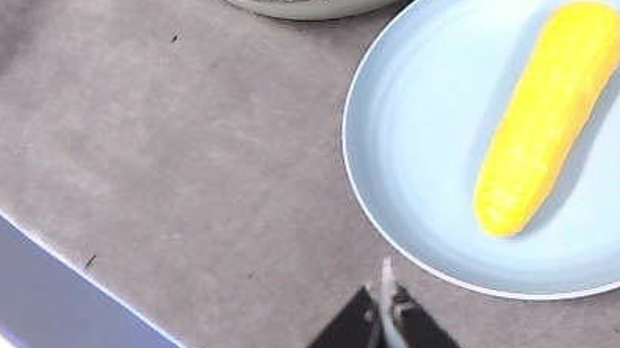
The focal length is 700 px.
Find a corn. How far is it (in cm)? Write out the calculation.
Location: (578, 50)
Endpoints: (488, 230), (602, 2)
Span in pixels = √((602 - 488)² + (230 - 2)²) = 255 px
Real span ≈ 12.9 cm
Depth = focal length · real span / span in pixels = 700 · 12.9 / 255 = 35.4 cm
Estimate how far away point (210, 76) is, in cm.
44.7
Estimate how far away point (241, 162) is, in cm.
40.9
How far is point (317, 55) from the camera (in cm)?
43.4
